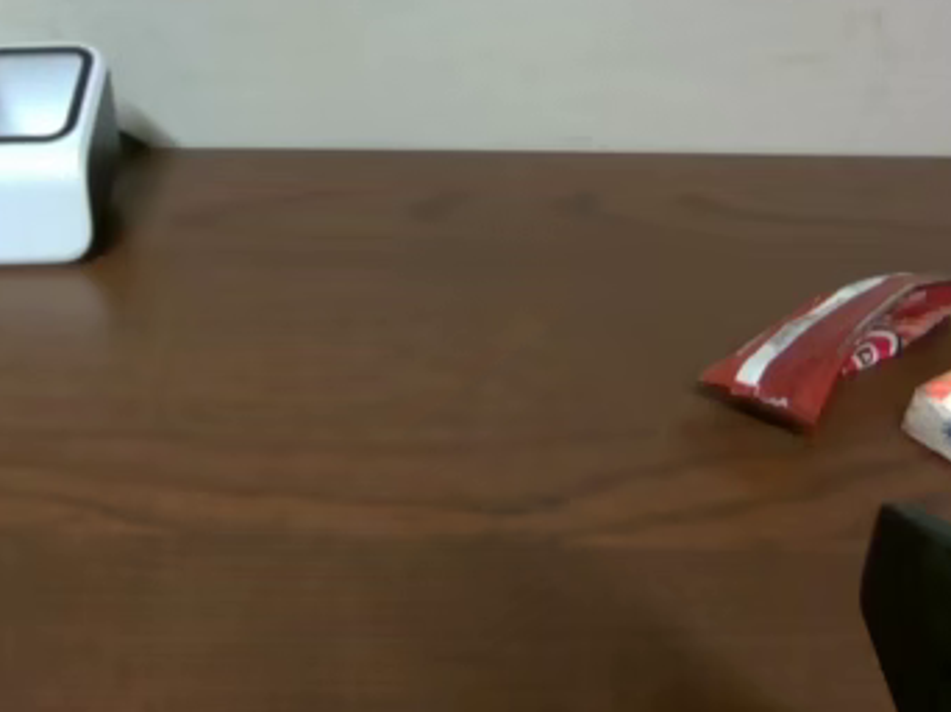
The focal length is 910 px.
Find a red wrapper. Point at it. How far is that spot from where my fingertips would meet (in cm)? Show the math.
Where the fingertips would meet: at (382, 608), depth ≈ 9.5 cm
Red wrapper: at (852, 326), depth ≈ 38.4 cm
Forward = object depth - fingertip depth = 38.4 - 9.5 = 28.9 cm
Right of the fingertips ≈ 20.0 cm
Down from the fingertips ≈ -1.4 cm
Total distance = √(forward² + right² + down²) = √(28.9² + 20.0² + (-1.4)²) = 35.2 cm
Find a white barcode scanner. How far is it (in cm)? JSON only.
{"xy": [18, 165], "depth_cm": 45.6}
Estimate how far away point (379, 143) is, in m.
0.611
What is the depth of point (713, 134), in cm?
59.4
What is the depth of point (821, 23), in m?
0.553
